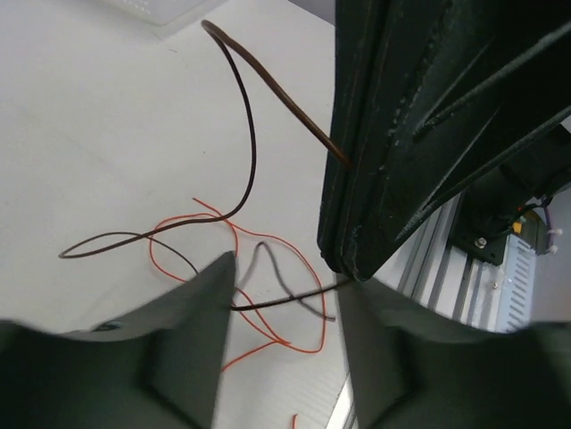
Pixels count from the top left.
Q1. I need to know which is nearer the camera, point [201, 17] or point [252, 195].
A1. point [252, 195]

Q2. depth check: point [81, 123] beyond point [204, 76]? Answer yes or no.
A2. No.

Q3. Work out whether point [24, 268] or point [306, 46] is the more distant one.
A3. point [306, 46]

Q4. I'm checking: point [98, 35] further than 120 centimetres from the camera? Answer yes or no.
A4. No.

